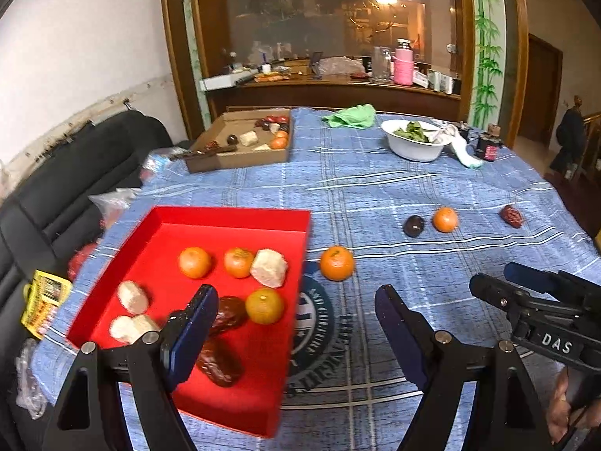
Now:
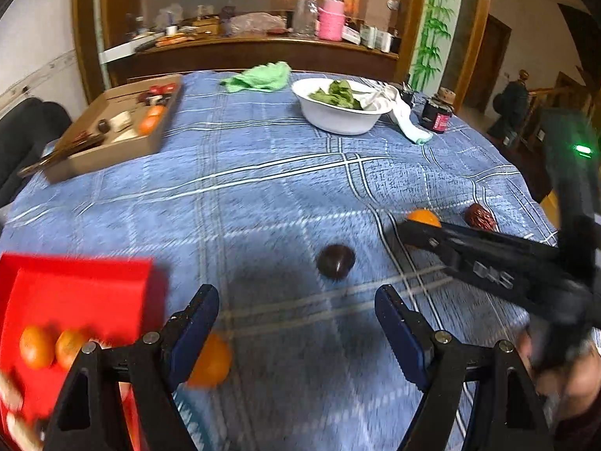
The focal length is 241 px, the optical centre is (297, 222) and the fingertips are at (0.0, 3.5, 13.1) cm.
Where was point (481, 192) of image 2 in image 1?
[514, 198]
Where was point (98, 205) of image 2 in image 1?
[247, 188]
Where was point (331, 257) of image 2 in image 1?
[411, 223]
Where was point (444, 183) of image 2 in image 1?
[485, 191]
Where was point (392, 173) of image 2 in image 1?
[449, 184]
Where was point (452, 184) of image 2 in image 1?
[490, 192]
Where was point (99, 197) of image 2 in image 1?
[245, 185]
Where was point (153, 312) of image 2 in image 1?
[307, 244]
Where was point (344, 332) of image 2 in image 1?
[418, 262]
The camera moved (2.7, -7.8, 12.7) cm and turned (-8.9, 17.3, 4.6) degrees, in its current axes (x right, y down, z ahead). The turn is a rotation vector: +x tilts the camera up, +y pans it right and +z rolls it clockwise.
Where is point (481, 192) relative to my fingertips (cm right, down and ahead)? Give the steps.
Same point in image 1: (514, 198)
Lens distortion: too large to triangulate
Depth ~ 23.7 cm
Right of the camera ~ 23.3 cm
Down from the camera ~ -3.8 cm
Offset = (right, down, depth) - fingertips = (23.3, -3.8, 23.7) - (0.0, 3.5, 13.1) = (23.3, -7.3, 10.6) cm
Between the fingers? no
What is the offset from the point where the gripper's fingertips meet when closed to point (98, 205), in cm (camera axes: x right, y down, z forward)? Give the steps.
Same point in image 1: (247, 188)
Lens distortion: too large to triangulate
Depth ~ 19.4 cm
Right of the camera ~ -21.6 cm
Down from the camera ~ -1.9 cm
Offset = (right, down, depth) - fingertips = (-21.6, -1.9, 19.4) - (0.0, 3.5, 13.1) = (-21.6, -5.4, 6.3) cm
Between the fingers? no
